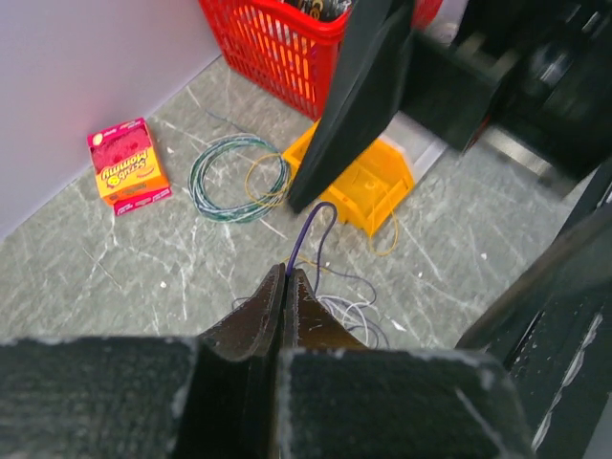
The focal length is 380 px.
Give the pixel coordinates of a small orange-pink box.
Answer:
(126,164)

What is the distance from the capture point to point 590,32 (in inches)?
4.83

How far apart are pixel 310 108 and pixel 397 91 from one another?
1.685ft

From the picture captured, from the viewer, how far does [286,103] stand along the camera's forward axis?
71.5 centimetres

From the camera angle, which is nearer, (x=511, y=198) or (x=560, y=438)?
(x=560, y=438)

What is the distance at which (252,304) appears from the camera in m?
0.102

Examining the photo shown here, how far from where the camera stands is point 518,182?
63.2 centimetres

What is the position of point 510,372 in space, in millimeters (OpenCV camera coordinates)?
(284, 194, 512)

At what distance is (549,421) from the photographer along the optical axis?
0.486m

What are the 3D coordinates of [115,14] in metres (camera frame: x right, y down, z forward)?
(-0.284, -0.326, 0.555)

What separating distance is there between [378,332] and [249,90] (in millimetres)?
511

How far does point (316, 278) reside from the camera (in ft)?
1.896

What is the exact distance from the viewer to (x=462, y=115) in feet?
0.538

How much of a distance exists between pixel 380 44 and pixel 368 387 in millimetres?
132

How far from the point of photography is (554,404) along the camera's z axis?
493 mm

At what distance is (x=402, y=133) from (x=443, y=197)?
14.1 centimetres

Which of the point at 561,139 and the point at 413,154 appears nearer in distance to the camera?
the point at 561,139

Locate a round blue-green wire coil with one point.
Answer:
[232,178]

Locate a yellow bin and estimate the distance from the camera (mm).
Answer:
(372, 183), 639 mm

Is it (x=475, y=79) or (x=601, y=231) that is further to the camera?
(x=475, y=79)
